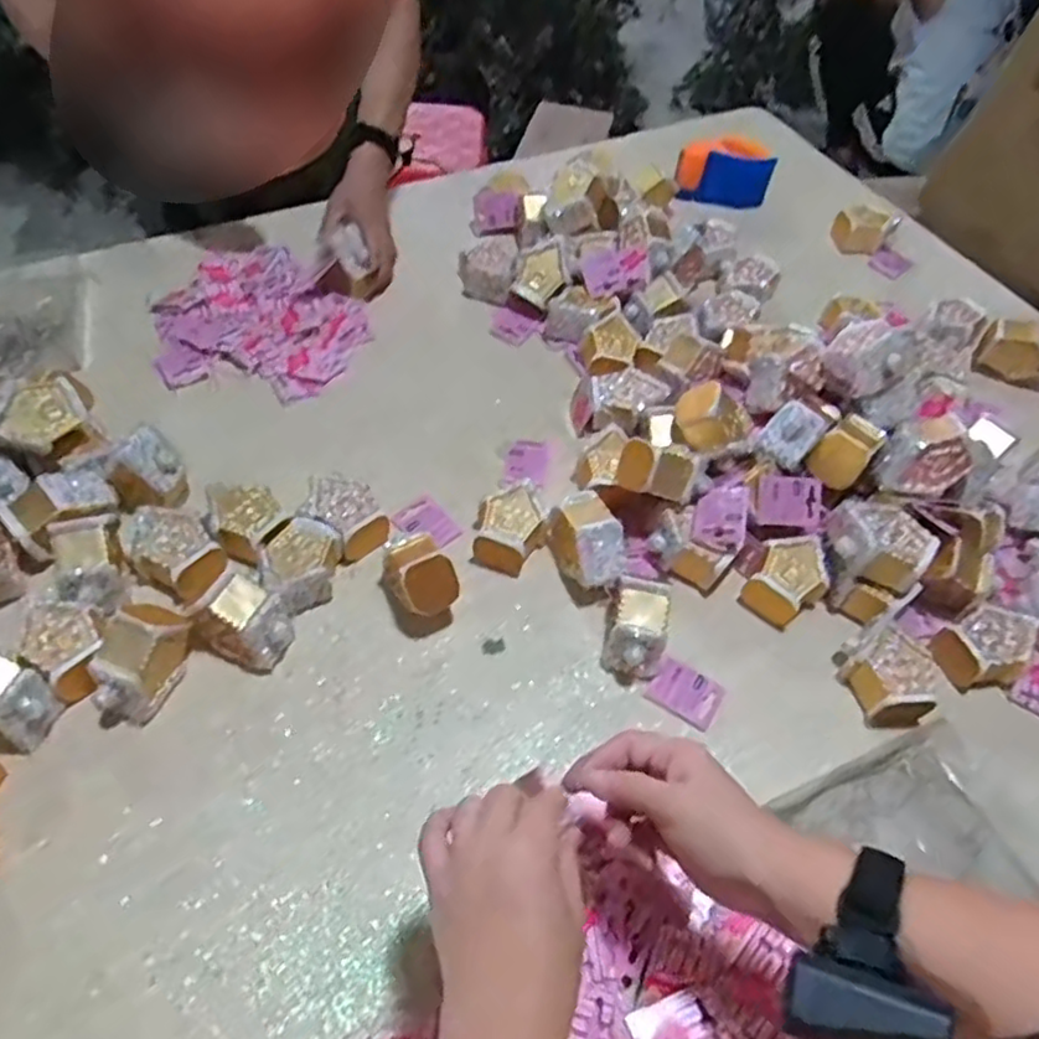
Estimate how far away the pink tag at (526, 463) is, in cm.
81.2
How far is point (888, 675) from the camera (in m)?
0.647
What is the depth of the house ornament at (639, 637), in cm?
66.6
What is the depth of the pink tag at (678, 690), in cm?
67.0
